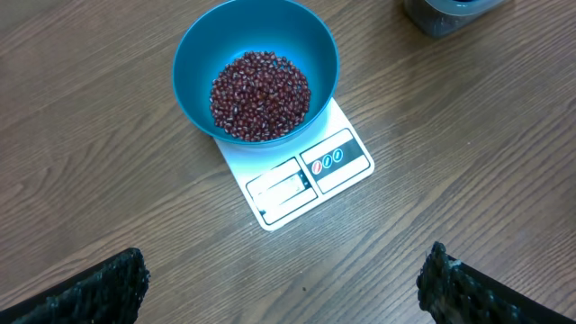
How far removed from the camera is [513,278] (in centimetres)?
31.8

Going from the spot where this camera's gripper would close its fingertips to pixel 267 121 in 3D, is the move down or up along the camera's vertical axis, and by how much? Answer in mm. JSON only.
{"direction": "up", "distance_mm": 79}

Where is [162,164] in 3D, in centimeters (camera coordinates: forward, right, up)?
(37.3, -16.2, -0.2)

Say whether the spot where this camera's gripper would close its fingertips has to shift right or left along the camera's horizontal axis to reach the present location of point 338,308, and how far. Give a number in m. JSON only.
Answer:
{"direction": "right", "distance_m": 0.055}

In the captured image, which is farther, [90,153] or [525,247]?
[90,153]

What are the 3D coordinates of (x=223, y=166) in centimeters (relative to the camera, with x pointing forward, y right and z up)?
(36.7, -8.3, -0.5)

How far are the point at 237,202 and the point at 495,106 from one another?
1.142 ft

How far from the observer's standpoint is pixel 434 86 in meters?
0.382

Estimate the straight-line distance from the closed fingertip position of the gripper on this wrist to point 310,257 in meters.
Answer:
0.251

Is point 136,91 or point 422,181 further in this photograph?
point 136,91

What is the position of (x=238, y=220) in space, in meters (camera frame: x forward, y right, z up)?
(0.349, -0.060, -0.069)

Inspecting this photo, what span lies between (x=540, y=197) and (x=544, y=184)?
18 millimetres

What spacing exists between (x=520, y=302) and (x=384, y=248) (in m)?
0.285

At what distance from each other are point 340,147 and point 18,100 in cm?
45.4

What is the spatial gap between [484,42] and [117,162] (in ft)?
1.696

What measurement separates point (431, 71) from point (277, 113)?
22.3 centimetres

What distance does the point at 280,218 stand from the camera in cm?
33.4

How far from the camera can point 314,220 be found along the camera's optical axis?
0.344 meters

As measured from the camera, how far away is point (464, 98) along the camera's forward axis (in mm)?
375

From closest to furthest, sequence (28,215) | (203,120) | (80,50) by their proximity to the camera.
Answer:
(203,120), (28,215), (80,50)

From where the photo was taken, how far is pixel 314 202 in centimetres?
33.7

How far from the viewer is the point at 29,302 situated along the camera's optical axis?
0.060 m

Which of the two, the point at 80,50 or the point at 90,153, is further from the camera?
the point at 80,50

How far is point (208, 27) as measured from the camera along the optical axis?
31.5 cm

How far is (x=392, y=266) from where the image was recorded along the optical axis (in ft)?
1.073

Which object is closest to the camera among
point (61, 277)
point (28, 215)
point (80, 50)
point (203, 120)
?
point (203, 120)

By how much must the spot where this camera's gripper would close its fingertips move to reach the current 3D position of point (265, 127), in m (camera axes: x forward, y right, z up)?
(0.228, -0.026, 0.073)
